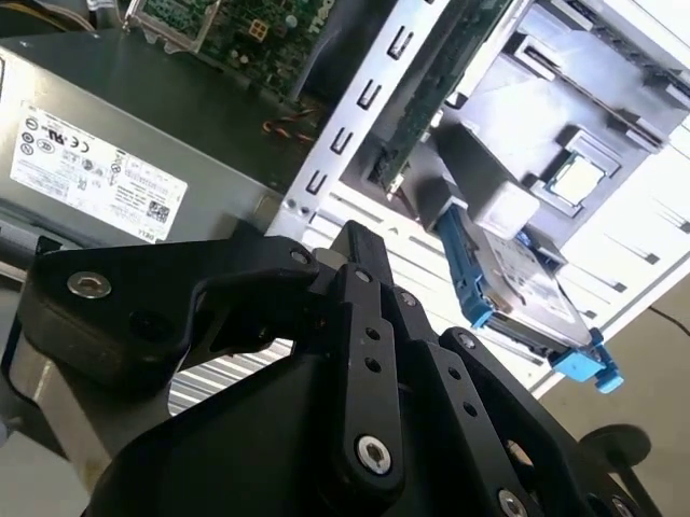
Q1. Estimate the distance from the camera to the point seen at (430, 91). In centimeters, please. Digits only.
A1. 28.3

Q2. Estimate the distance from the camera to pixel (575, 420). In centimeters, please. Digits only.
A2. 176.6

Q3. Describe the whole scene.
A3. A black robotic gripper is held over the open metal chassis of a computer. Inside are circuit boards, metal panels and a hard drive in a blue carrier. A beige surface is visible at the lower right.

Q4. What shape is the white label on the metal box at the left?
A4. Rectangular

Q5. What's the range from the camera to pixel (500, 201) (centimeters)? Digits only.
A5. 22.5

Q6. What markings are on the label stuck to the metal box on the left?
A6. It has black printed text, certification symbols and a small square code on a white background.

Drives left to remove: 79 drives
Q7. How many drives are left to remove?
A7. 79 drives

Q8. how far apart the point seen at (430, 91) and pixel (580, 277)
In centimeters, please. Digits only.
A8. 26.1

